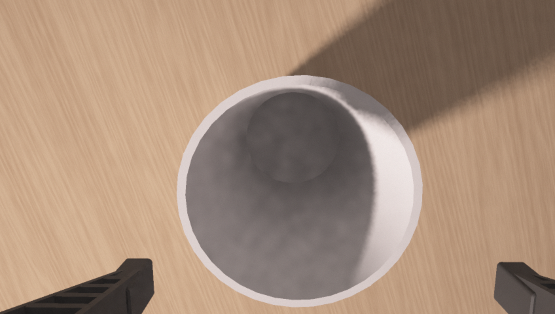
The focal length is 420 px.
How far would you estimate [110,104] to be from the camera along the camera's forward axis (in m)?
0.240

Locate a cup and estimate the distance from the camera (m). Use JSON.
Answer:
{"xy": [299, 191], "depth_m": 0.236}

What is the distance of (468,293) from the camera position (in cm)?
26.8

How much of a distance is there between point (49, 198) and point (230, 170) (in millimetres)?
129

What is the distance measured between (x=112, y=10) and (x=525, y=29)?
0.223m

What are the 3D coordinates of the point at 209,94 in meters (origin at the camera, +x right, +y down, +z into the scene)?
(-0.039, -0.035, 0.238)

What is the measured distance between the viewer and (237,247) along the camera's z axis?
0.559 ft

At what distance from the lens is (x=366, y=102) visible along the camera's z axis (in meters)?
0.136

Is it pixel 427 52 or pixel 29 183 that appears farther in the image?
pixel 29 183

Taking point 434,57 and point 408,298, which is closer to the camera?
point 434,57

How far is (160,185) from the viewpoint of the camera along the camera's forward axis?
9.93 inches

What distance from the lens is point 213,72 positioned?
235mm

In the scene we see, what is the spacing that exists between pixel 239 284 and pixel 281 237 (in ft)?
0.139

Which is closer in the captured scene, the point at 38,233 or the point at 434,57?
the point at 434,57

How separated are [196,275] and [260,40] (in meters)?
0.150

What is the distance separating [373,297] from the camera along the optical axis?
0.270 meters

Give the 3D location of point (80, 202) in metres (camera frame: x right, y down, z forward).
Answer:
(-0.120, 0.028, 0.256)

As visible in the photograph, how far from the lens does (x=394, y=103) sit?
0.238 meters
